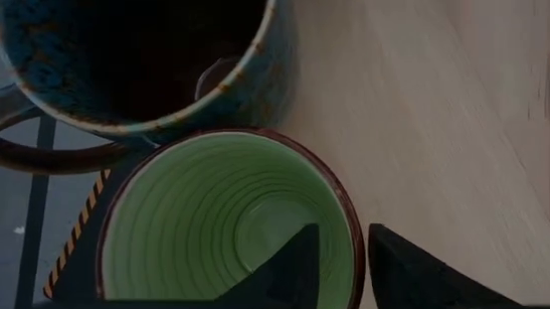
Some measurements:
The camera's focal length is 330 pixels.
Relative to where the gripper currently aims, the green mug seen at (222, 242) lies 5.7cm left and 2.3cm down.
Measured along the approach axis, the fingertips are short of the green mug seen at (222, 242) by 3.9cm.
